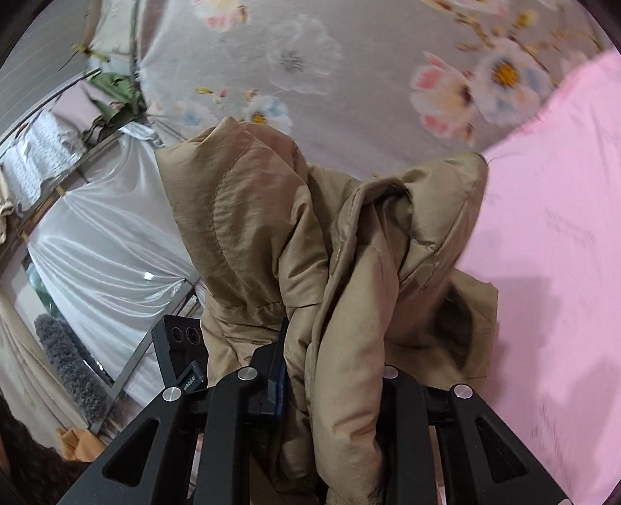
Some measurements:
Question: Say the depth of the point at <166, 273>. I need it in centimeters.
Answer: It's roughly 72 cm from the lens.

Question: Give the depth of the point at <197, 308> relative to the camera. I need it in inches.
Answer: Looks like 29 in.

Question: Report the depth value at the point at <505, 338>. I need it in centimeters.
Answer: Roughly 23 cm.

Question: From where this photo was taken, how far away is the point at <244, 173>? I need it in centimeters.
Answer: I'd say 10 cm.

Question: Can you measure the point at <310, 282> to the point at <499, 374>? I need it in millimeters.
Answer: The distance is about 261 mm.

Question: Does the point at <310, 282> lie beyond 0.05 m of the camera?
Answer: Yes.

